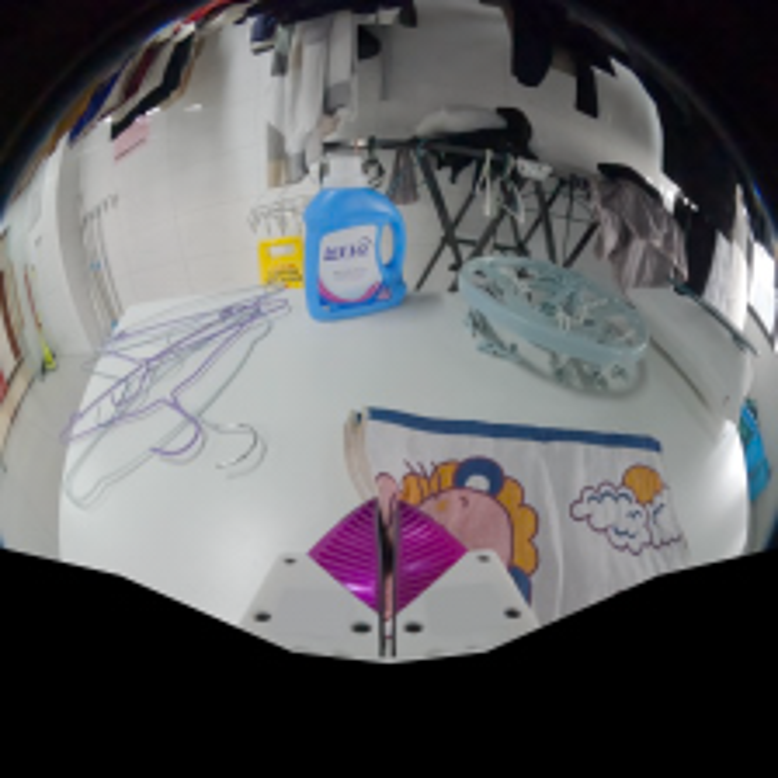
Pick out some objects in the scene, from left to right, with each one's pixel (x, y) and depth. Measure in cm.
yellow package: [283, 258]; 125.7 cm
blue detergent bottle: [345, 276]; 39.2 cm
gray hanging garment: [401, 189]; 98.1 cm
white cartoon print cloth: [578, 519]; 19.4 cm
light blue plastic basket: [585, 328]; 38.0 cm

